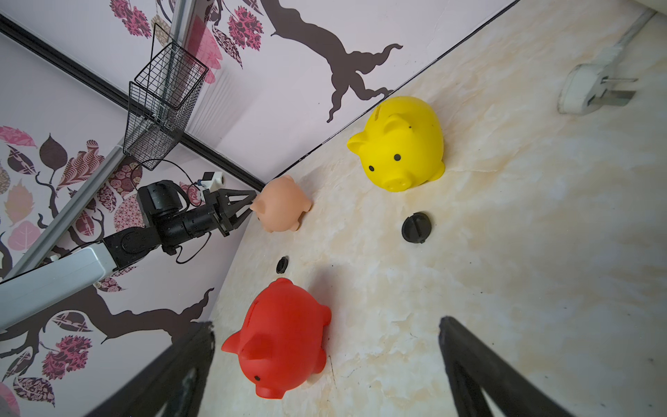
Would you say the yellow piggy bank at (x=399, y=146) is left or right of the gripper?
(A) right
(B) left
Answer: (A) right
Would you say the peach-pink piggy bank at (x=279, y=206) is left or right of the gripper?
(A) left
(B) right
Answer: (A) left
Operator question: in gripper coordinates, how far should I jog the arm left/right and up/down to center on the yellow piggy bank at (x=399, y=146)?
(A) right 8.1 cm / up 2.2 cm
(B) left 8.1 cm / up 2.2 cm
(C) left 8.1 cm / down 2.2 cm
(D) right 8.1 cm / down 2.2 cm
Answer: (A) right 8.1 cm / up 2.2 cm
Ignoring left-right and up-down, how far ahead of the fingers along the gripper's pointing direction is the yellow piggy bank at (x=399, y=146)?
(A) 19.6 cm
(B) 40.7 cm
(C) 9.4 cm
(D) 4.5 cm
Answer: (A) 19.6 cm
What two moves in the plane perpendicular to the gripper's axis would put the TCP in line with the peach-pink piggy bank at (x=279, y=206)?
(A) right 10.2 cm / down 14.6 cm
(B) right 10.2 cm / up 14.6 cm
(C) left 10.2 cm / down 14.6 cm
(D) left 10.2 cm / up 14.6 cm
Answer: (C) left 10.2 cm / down 14.6 cm
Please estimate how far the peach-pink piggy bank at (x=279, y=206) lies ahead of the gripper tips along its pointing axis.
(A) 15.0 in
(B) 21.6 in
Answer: (A) 15.0 in
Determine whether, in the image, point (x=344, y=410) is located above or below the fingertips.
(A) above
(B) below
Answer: (B) below
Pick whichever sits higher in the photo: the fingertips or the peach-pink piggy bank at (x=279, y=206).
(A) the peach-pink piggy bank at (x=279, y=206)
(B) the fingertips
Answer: (A) the peach-pink piggy bank at (x=279, y=206)
